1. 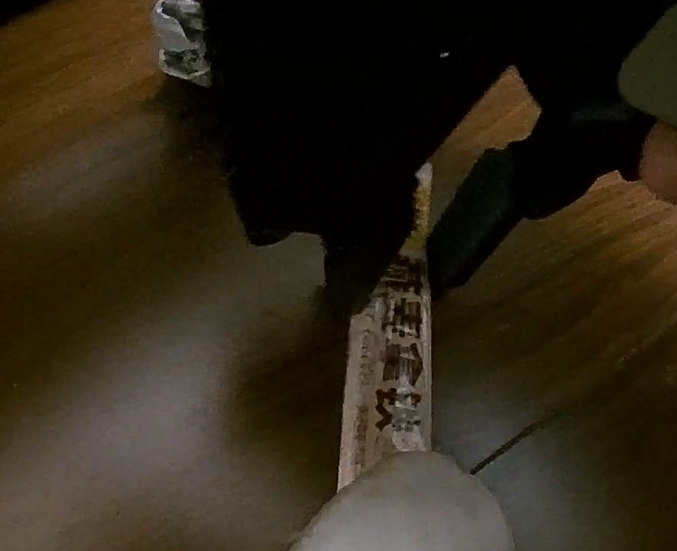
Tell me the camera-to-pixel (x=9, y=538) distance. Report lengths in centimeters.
Approximately 15.7 cm
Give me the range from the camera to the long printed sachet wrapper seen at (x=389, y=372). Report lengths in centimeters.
Approximately 16.3 cm
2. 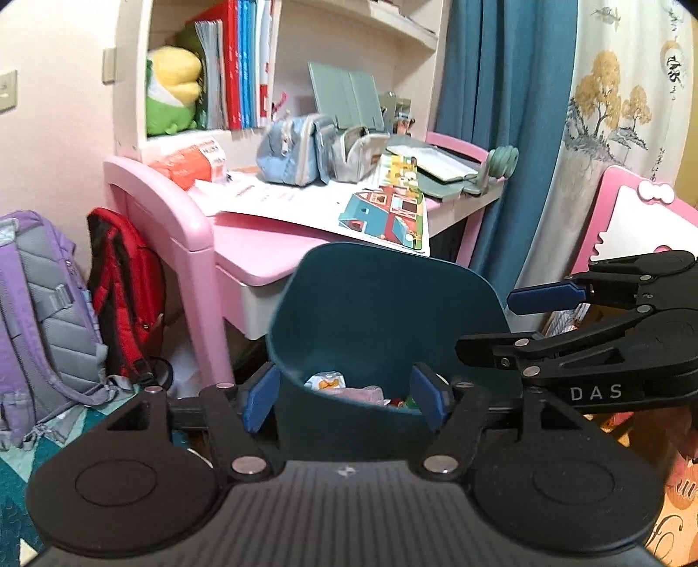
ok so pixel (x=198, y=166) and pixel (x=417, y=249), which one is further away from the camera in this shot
Pixel (x=198, y=166)
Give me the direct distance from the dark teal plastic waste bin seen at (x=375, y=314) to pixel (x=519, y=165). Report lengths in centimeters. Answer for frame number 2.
Approximately 99.8 cm
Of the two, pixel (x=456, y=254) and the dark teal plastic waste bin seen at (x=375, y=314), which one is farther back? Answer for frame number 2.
Pixel (x=456, y=254)
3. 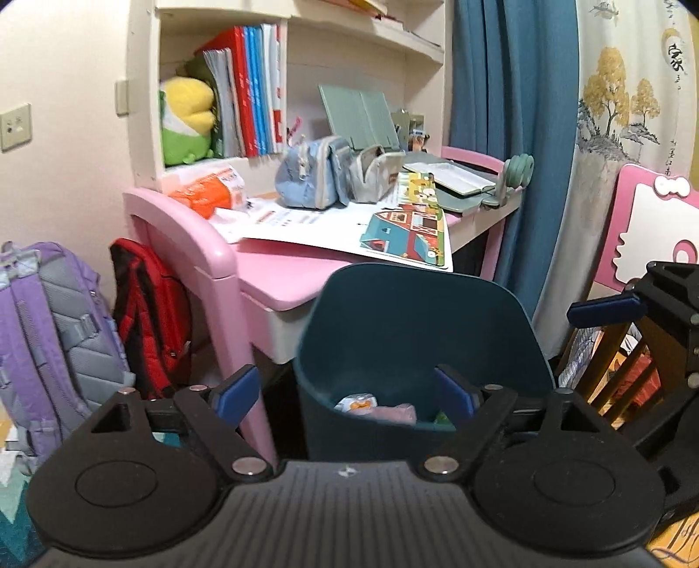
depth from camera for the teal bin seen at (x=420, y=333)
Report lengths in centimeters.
Approximately 41.4 cm
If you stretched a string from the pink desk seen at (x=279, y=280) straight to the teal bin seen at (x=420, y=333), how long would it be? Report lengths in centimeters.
Approximately 18.9 cm
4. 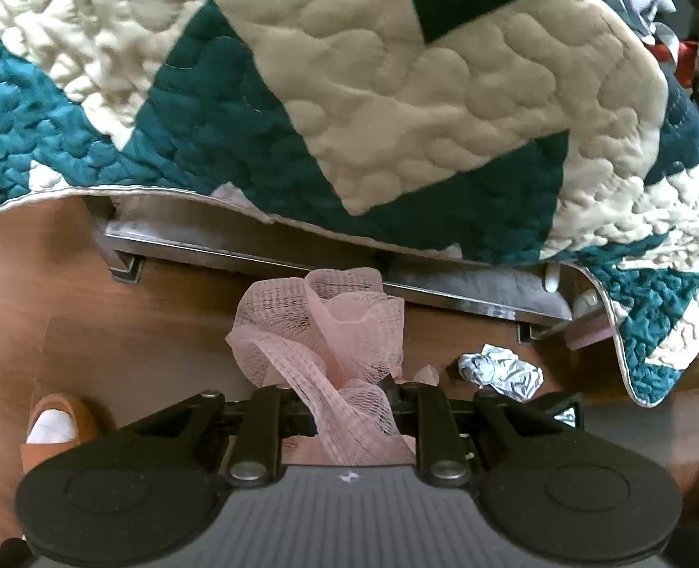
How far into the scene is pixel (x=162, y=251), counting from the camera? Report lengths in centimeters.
Approximately 27.7 cm
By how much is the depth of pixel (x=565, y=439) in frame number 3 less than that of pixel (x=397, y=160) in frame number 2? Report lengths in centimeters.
59.9 cm
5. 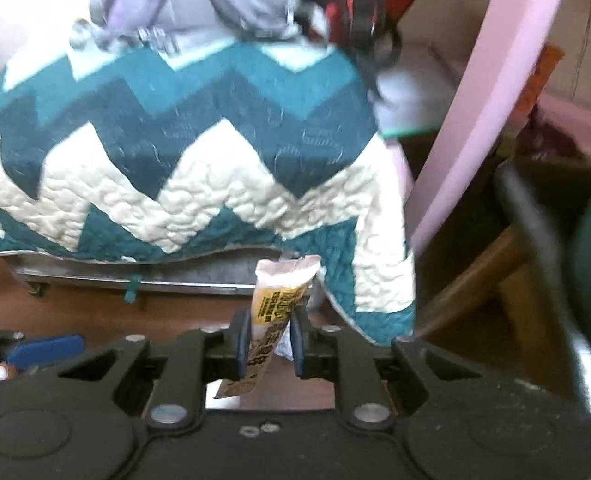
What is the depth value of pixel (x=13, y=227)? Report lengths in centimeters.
Approximately 32.6 cm
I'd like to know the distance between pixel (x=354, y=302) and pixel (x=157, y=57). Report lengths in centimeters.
Approximately 40.4 cm
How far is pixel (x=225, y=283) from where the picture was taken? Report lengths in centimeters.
Approximately 51.4 cm
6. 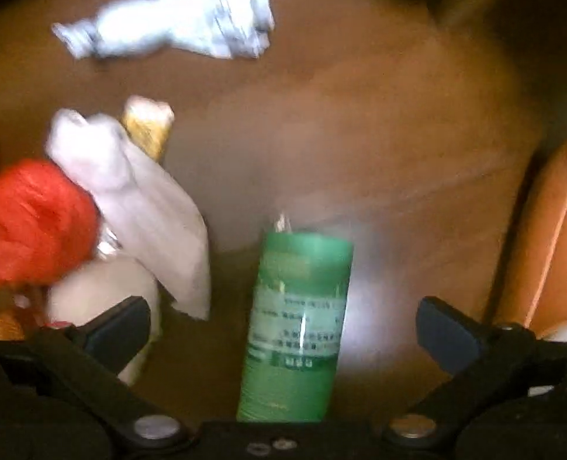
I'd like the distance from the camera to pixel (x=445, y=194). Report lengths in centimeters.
Approximately 27.0 cm
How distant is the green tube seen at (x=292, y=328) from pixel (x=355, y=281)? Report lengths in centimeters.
Approximately 7.3 cm
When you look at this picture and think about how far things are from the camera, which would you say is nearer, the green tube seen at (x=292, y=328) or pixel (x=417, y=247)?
The green tube seen at (x=292, y=328)
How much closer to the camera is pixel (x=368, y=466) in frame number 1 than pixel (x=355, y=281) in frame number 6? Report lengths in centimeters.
10.9 cm
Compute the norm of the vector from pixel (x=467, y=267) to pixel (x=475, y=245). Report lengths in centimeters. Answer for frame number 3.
Approximately 11.5 cm
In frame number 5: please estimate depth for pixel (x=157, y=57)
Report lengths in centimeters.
Approximately 37.8 cm
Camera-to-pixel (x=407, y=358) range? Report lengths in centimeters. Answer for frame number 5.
Approximately 7.8 cm
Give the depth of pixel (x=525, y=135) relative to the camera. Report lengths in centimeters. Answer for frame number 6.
Approximately 27.9 cm
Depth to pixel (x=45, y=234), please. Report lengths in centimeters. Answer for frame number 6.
Approximately 19.8 cm
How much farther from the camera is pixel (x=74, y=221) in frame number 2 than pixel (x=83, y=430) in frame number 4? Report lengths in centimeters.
29.6 cm
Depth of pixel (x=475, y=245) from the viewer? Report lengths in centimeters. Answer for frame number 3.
Approximately 131.5 cm
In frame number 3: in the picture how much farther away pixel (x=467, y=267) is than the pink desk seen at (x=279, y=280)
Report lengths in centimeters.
Approximately 102.8 cm
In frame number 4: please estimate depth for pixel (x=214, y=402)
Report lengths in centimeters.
Approximately 8.7 cm
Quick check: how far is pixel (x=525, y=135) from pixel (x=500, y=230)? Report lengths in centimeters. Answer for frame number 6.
Approximately 7.7 cm
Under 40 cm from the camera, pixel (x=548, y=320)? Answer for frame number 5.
Yes
